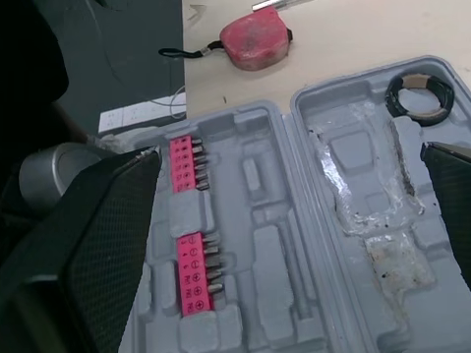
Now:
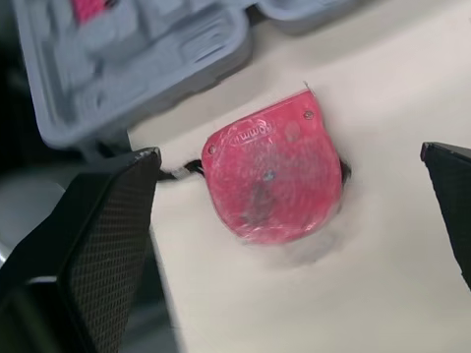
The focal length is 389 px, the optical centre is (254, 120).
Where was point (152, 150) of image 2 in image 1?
on the gripper
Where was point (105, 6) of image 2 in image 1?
[210, 299]
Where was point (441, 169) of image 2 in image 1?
on the gripper
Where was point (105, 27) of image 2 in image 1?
[207, 327]
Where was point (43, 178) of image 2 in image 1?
out of view
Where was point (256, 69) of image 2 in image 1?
out of view
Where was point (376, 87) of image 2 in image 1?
out of view
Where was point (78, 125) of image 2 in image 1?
out of view
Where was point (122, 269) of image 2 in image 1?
on the gripper
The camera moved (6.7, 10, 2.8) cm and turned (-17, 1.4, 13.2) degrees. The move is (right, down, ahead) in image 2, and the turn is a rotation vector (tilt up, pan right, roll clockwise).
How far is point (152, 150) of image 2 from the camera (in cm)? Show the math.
In image 1: it moves with the camera, so can't triangulate
Depth ≈ 9.9 cm
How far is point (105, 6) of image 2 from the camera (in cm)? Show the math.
In image 1: (210, 299)
Lens distortion: small
With the camera's turn undone = (210, 299) rotated by (17, -1.4, -13.2) degrees = (231, 179)
Shift in y = 179 − 6 = 173 px
Pixels from centre = 179 − 120 = 59 px
Depth = (focal length × move down − pixels from centre × move ahead) / shift = (389 × 10 − 59 × 2.8) / 173 = (3890 − 165.2) / 173 = 3724.8 / 173 = 21.5 cm
